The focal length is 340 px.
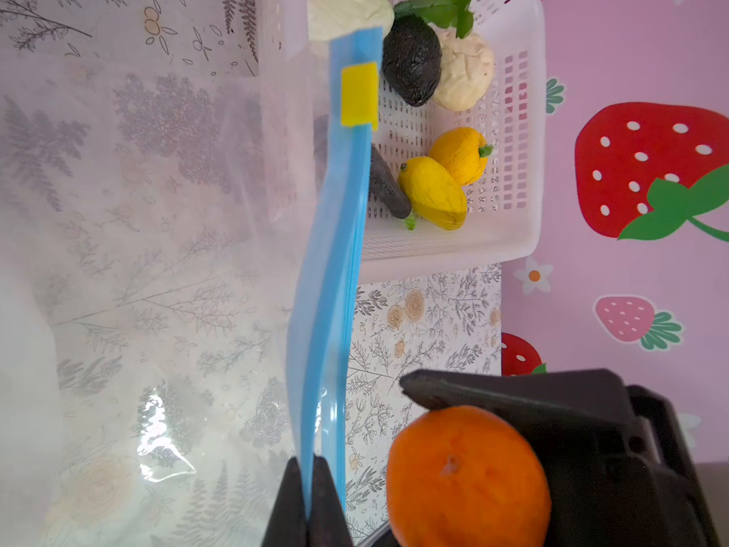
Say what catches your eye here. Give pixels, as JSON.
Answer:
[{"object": "light-blue zipper", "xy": [331, 256]}]

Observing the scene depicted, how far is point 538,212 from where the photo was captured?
43.1 centimetres

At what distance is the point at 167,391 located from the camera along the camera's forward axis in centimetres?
23.0

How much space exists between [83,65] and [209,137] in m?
0.09

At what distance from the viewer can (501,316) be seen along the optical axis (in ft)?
2.30

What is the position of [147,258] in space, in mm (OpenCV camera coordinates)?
(-153, -10, 217)

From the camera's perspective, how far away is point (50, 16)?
17.5 cm

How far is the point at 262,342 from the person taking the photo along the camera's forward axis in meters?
0.29

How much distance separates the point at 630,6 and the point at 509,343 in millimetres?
498

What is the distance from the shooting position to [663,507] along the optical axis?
127 millimetres

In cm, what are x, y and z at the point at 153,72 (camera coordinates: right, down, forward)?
(-14.7, -13.1, 21.7)

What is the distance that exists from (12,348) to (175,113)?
17.5 cm

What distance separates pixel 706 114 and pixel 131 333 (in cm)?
68.4

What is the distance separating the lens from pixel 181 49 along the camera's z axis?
0.755ft

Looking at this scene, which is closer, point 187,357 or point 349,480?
point 187,357

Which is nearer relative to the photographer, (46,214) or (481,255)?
(46,214)

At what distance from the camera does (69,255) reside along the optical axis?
7.25 inches
